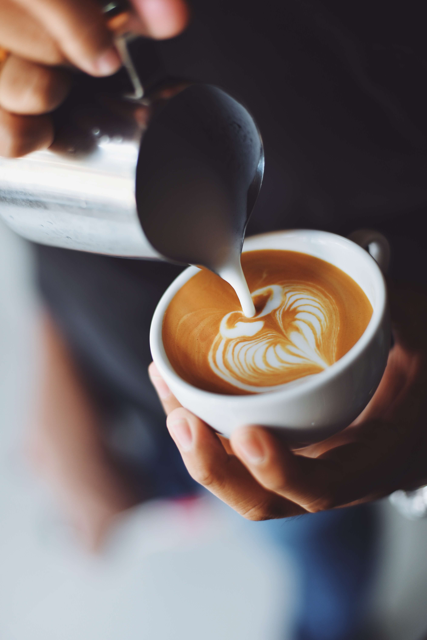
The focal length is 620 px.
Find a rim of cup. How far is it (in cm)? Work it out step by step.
Pixel: (299, 383)
Edge pixels: (153, 360), (385, 287)
Span in the image = √((385 − 153)² + (360 − 287)²) = 243 px
True span ≈ 10.6 cm
Distance = focal length × true span ÷ span in the image = 620 × 10.6 ÷ 243 = 27.0 cm
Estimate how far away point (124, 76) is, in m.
0.218
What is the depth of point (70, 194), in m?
0.231
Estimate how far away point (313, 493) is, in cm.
28.6
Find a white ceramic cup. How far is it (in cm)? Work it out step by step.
Pixel: (320, 389)
Edge pixels: (217, 429), (387, 260)
Span in the image = √((387 − 217)² + (429 − 260)²) = 240 px
True span ≈ 10.1 cm
Distance = focal length × true span ÷ span in the image = 620 × 10.1 ÷ 240 = 26.1 cm
